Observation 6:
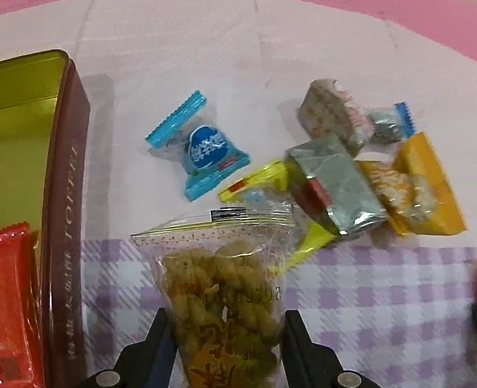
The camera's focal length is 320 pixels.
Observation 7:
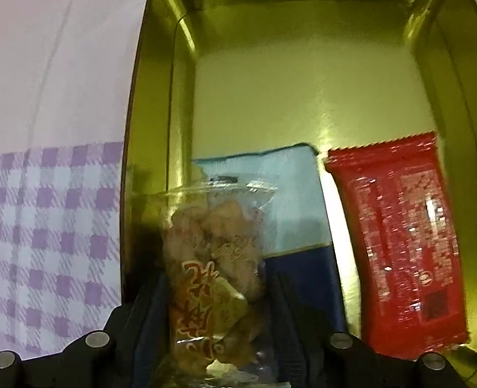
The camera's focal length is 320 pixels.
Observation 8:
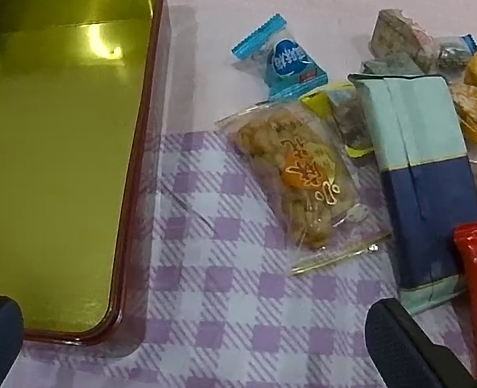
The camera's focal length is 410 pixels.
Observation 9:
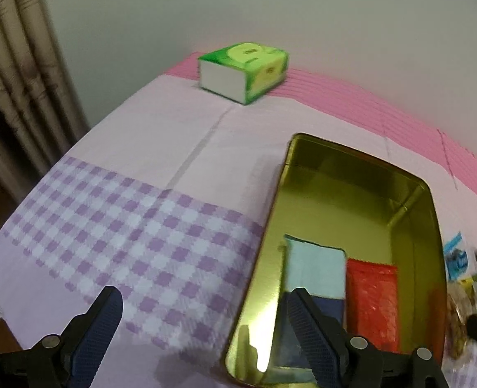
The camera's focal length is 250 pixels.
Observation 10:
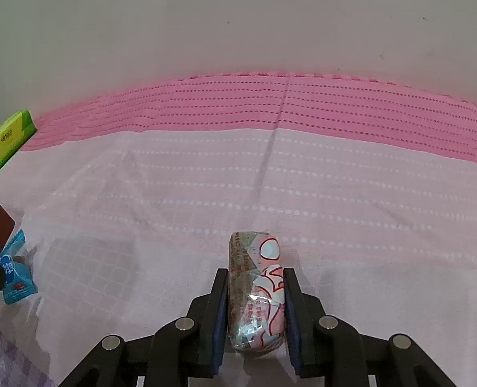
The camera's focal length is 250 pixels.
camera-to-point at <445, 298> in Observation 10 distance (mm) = 94
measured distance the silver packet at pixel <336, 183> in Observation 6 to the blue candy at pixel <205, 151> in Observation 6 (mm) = 78
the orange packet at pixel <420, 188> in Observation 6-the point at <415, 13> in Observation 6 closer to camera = orange packet at pixel <420, 188> in Observation 6
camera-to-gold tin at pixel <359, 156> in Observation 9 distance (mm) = 255
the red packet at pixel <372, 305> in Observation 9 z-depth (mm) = 183
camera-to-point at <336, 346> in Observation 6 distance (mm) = 173
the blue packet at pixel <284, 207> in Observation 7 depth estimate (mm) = 140
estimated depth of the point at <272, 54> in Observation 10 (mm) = 301
